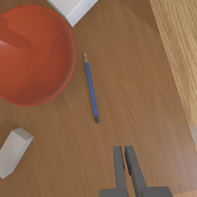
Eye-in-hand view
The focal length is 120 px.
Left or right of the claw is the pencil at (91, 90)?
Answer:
Left.
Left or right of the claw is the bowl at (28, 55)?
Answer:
Left.
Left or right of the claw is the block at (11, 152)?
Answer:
Left.
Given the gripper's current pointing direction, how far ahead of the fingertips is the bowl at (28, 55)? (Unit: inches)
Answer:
7 inches.
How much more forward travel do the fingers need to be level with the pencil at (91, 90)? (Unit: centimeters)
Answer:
15 centimeters.
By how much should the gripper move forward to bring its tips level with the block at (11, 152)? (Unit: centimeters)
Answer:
12 centimeters.
